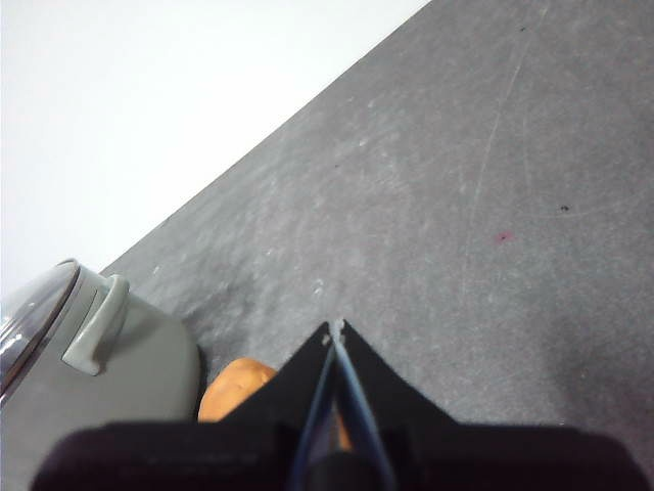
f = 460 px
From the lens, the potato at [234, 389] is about 0.263m away.
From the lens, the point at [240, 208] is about 0.648m away.
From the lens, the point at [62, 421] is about 0.285m away.
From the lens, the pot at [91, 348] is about 0.297m away.
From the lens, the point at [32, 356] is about 0.287m away.
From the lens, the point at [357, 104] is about 0.597m away.
